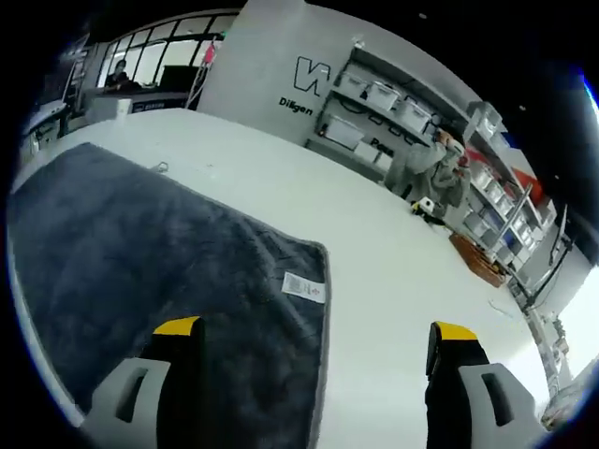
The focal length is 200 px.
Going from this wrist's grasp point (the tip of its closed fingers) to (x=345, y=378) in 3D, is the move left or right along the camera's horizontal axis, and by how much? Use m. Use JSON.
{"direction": "right", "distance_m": 0.024}

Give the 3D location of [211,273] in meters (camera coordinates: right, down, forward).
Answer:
(-0.101, 0.041, 0.185)

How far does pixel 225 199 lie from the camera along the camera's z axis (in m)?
0.305

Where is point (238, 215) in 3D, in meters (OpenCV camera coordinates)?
(-0.105, -0.026, 0.276)

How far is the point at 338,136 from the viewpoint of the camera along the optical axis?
1.970m

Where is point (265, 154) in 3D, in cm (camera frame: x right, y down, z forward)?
(-13.8, -24.2, 56.7)

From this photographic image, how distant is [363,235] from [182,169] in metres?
0.397

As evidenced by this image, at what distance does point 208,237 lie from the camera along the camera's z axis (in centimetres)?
21.9

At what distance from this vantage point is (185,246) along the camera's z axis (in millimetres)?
193

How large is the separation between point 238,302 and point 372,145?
259.7cm

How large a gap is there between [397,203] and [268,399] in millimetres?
833

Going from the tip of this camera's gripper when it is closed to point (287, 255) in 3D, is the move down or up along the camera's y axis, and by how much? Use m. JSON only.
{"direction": "up", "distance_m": 0.027}

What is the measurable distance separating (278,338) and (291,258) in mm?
112

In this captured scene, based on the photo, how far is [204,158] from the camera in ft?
1.285

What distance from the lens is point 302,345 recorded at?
0.541 feet

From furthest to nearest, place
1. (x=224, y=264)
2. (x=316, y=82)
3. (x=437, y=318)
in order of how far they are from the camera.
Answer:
(x=316, y=82) > (x=437, y=318) > (x=224, y=264)

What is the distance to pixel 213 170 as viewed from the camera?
365mm

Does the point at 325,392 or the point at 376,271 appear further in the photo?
the point at 376,271

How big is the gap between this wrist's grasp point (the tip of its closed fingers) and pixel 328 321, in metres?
0.085

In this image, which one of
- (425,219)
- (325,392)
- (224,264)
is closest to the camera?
(325,392)

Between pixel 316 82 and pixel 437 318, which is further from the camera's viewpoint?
pixel 316 82

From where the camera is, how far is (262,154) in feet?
1.829

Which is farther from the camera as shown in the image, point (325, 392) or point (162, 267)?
point (162, 267)

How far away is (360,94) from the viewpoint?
5.384 feet

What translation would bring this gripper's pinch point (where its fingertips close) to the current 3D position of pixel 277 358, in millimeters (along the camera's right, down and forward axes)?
(-39, 53, 18)

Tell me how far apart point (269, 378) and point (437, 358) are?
127 mm

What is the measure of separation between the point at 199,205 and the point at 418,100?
9.080ft
